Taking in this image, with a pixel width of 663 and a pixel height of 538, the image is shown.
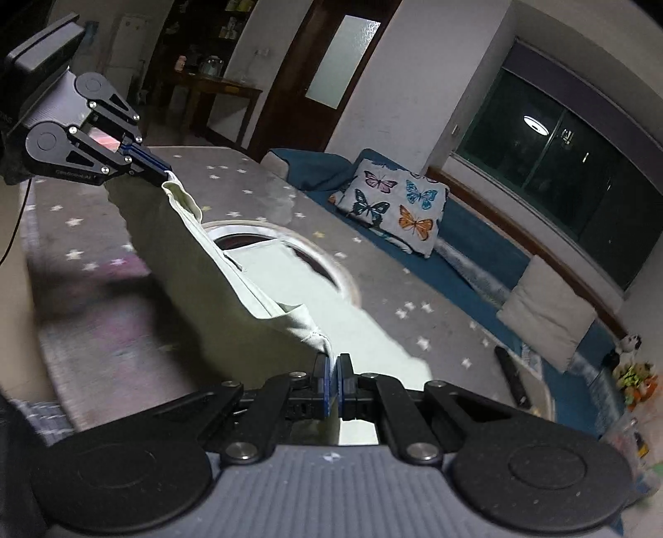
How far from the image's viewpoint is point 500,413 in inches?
2.69

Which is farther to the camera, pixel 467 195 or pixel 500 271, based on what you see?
pixel 467 195

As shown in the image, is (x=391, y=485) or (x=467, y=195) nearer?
(x=391, y=485)

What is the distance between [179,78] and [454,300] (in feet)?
9.042

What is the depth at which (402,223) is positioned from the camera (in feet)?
5.663

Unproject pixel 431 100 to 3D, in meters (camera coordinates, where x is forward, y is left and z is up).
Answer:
(1.810, -0.703, 1.325)

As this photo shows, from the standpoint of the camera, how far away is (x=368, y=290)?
0.577 meters

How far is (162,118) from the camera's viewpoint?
3.038m

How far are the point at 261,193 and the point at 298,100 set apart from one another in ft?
7.999

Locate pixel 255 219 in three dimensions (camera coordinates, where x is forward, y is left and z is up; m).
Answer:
(0.607, 0.159, 0.138)

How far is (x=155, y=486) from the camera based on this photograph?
0.130 feet

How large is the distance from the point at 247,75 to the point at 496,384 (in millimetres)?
3351

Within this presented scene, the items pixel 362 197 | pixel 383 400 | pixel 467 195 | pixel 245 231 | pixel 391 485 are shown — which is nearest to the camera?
pixel 391 485

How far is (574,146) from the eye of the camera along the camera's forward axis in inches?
71.48

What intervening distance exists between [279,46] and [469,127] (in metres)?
1.955

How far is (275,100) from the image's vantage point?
2.561 m

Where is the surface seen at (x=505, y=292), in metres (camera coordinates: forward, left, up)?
(1.753, -1.117, -0.035)

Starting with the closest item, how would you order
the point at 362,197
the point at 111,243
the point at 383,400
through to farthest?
the point at 383,400 → the point at 111,243 → the point at 362,197

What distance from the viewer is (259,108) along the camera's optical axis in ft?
8.572

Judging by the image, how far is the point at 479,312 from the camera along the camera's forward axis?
155.9 centimetres

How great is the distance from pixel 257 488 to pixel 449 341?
1.874 feet

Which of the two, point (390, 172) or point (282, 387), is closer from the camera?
point (282, 387)

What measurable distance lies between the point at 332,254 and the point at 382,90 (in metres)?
1.988
